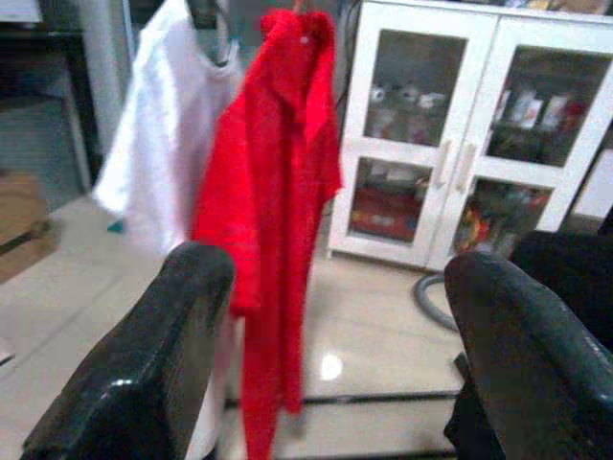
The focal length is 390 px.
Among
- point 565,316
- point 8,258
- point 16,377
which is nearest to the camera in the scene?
point 565,316

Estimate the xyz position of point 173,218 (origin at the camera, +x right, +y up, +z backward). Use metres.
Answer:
(-0.144, 0.010, -0.413)

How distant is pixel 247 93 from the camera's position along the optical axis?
414 mm

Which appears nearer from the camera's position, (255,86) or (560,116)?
(255,86)

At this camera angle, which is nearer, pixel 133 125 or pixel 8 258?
pixel 133 125

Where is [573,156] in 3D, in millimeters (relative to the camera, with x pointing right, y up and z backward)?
(718, 196, -1050)

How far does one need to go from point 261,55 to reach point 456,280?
1.272 feet

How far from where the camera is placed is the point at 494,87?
3.363ft

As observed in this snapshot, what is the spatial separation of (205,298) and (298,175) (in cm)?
45.1

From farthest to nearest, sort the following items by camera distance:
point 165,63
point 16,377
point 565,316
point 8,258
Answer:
point 8,258 > point 16,377 > point 165,63 > point 565,316

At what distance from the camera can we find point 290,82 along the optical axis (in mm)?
455

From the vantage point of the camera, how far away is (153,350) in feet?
0.205

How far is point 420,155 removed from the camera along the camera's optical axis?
3.838 ft

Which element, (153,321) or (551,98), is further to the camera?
(551,98)

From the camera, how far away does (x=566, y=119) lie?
40.42 inches

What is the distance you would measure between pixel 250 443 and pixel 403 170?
87.3 cm

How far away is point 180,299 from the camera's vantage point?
0.074m

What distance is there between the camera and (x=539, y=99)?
102.2 cm

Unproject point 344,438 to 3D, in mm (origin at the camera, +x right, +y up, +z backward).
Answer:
(79, -469, -866)

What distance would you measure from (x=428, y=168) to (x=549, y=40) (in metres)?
0.429

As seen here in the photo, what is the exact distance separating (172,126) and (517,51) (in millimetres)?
959

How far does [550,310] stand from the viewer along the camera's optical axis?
0.069 meters

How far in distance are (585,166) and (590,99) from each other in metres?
0.176
